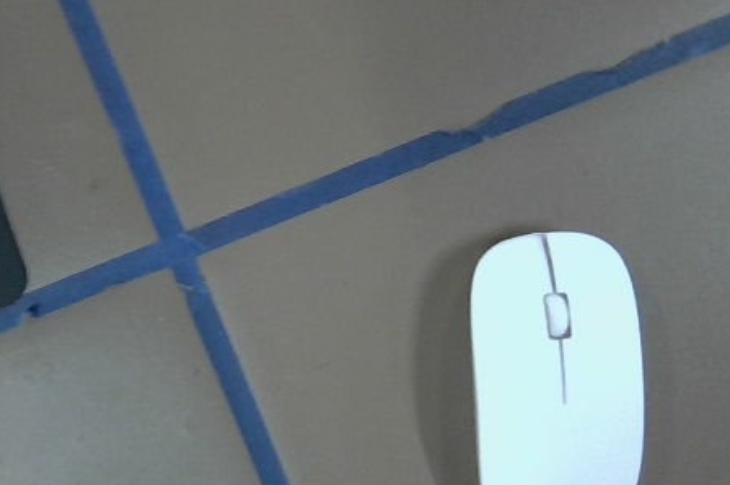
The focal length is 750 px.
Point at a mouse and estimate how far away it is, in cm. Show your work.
Position in the image: (556, 380)
Opposite edges: (475, 387), (642, 378)
Span in the image = sqrt((642 - 475)^2 + (387 - 378)^2) = 167 px
True span: about 5.7 cm
Depth = focal length * true span / span in the image = 750 * 5.7 / 167 = 25.6 cm
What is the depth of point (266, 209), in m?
0.270
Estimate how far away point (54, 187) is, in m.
0.269
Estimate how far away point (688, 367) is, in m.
0.280
